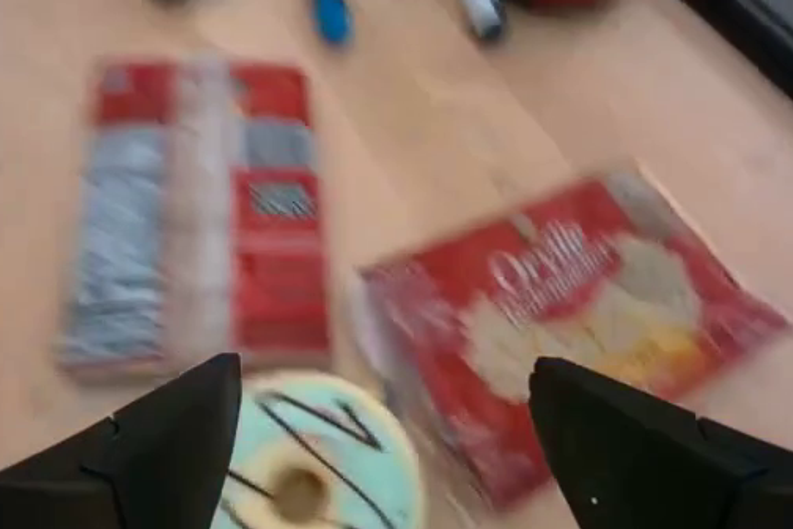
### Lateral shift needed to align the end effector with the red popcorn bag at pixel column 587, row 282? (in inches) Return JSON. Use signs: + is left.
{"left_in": -3.9}

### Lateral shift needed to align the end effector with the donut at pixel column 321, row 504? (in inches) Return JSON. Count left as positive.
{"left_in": 0.6}

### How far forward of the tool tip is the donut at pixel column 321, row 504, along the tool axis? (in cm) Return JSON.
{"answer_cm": 3.2}

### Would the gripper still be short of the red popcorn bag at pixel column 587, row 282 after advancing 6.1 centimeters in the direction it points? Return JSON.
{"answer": true}

